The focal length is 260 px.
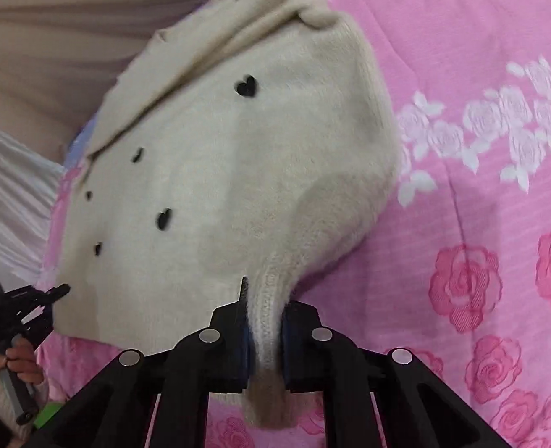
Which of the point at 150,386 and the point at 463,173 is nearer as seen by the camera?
the point at 150,386

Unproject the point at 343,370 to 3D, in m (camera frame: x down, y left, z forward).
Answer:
(0.042, -0.020, 0.064)

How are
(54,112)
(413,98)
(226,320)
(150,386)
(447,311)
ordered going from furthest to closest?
(54,112) → (413,98) → (447,311) → (226,320) → (150,386)

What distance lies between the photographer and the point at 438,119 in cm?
14.3

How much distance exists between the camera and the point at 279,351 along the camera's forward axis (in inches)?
3.51

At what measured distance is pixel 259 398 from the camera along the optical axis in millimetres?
92

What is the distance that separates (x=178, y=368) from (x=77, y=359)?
47.6cm

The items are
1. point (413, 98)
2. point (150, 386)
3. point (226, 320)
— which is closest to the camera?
point (150, 386)

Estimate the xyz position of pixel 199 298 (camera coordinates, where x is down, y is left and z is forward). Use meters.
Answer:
(0.056, 0.057, 0.182)

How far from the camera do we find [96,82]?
0.575 meters

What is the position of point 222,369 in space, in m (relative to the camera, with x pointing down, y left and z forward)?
(0.044, 0.016, 0.068)

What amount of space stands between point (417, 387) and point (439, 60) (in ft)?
0.728

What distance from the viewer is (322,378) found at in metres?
0.066

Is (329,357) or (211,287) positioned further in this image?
(211,287)

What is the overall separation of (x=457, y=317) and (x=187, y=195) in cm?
21.8

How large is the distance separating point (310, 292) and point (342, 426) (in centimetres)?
11.1

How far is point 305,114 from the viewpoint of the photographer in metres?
0.165

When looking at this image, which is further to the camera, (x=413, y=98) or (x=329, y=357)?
(x=413, y=98)

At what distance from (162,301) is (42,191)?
2.787 feet

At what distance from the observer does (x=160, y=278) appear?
20.9 centimetres

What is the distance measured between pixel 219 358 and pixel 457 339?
129 millimetres

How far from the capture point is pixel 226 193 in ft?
0.613

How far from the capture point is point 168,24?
0.488 m
